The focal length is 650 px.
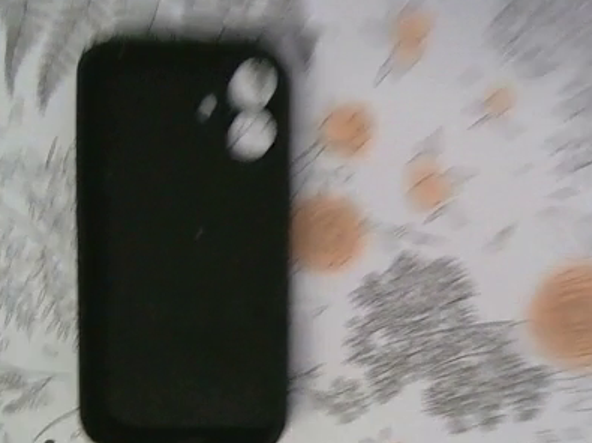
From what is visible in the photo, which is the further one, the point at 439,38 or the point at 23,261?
the point at 23,261

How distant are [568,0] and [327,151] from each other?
107 millimetres

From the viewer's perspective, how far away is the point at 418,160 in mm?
241

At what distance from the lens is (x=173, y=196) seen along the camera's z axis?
250 mm

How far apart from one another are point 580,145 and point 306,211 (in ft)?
0.35

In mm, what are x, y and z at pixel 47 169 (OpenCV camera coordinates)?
(-90, -19, 257)

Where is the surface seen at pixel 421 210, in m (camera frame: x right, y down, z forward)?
(0.048, -0.004, 0.241)

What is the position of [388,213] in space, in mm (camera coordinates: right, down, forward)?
(36, -3, 243)

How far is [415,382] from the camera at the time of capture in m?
0.24

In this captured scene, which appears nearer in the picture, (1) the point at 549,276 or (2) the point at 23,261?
(1) the point at 549,276

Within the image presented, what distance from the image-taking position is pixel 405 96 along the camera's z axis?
0.791 feet

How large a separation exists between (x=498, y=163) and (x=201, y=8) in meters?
0.12

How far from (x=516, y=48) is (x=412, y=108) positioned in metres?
0.04

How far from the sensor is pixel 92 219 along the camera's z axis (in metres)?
0.25

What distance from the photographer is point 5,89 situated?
0.26m

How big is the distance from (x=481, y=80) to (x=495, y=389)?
0.12 meters

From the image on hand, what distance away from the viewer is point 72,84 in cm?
25.6

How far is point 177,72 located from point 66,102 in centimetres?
4.3

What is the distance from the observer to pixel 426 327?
0.24 metres

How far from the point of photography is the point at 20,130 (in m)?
0.26
